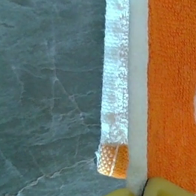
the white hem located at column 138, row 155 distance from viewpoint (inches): 4
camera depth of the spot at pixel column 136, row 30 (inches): 4
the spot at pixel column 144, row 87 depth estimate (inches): 4
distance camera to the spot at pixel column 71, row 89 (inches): 4
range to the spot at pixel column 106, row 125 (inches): 5
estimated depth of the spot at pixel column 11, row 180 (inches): 5
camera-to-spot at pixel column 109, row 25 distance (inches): 4
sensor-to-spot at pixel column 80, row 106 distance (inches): 5
